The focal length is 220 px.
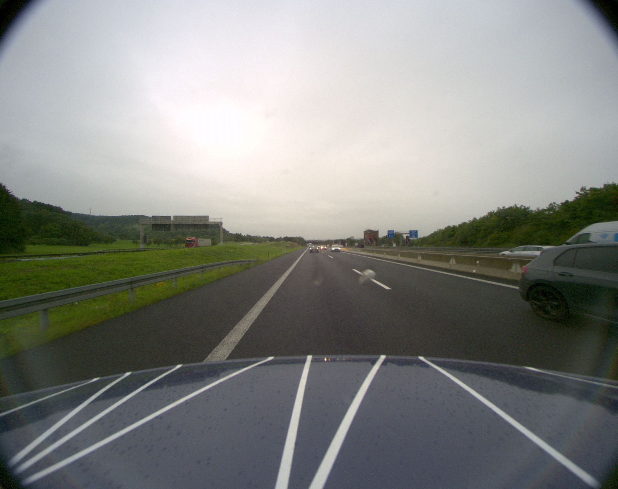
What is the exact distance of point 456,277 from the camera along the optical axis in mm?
9768

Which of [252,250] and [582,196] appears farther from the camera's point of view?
[582,196]

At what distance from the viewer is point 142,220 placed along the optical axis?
54.2 metres

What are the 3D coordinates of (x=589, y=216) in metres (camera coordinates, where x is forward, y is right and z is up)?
(40.16, 51.69, 5.54)

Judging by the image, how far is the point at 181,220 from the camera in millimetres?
56247

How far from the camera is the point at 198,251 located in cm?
2355

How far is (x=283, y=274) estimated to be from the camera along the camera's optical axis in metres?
12.4

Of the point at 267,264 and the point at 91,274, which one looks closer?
the point at 91,274

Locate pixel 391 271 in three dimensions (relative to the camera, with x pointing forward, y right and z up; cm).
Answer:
(1262, 471, -140)

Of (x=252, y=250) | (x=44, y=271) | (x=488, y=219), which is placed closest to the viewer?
(x=44, y=271)

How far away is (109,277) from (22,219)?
8718cm

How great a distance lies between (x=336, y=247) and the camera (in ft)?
155

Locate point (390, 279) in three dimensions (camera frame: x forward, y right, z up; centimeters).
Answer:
(973, 358, -146)

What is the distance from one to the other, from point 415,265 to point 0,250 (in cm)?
9919

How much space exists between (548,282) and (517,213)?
244 feet

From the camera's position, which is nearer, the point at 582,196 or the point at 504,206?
the point at 582,196

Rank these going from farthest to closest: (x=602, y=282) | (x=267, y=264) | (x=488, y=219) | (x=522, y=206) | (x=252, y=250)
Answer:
(x=488, y=219) → (x=522, y=206) → (x=252, y=250) → (x=267, y=264) → (x=602, y=282)

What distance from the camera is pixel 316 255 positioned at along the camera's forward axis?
31392 mm

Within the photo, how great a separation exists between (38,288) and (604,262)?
595 inches

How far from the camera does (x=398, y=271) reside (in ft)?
40.1

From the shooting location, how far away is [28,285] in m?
7.34

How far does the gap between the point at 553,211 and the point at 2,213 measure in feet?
440

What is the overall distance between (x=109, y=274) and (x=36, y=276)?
2118 millimetres
